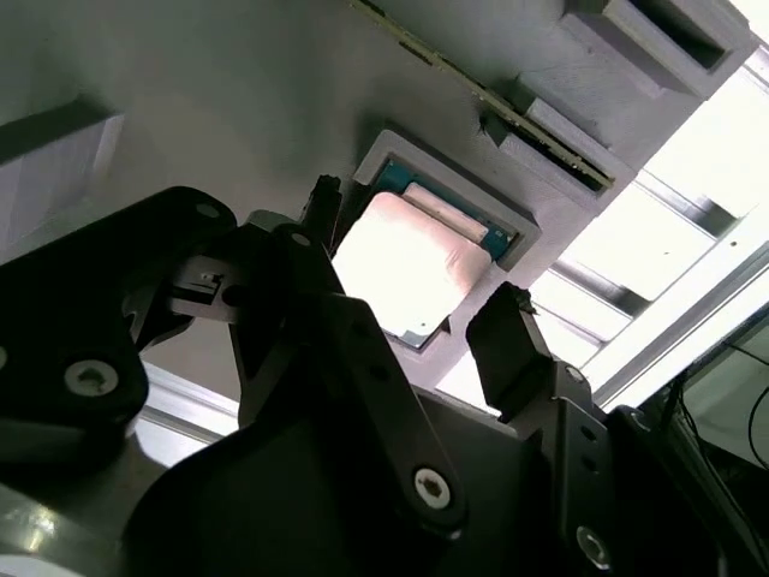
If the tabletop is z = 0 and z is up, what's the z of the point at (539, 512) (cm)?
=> 10.4
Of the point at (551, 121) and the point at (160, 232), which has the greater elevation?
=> point at (160, 232)
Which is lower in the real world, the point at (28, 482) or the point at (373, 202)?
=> point at (373, 202)
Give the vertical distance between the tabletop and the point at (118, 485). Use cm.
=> 11.2
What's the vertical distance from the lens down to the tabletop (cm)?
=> 14.7
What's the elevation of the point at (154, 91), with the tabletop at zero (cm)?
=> 0.0
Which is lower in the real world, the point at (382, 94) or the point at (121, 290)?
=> point at (382, 94)
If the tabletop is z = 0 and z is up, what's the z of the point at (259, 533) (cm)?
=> 11.6
